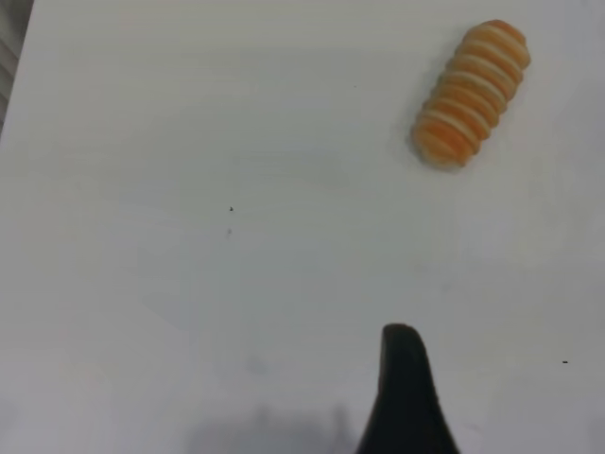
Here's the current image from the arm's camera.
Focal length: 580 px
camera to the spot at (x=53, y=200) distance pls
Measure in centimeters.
50.4

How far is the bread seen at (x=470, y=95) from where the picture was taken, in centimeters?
48.8

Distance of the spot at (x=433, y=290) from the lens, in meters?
0.478

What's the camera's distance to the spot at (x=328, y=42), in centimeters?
55.1

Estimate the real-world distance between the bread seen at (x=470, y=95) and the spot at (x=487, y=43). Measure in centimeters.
5.6

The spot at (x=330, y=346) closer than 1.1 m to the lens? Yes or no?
Yes

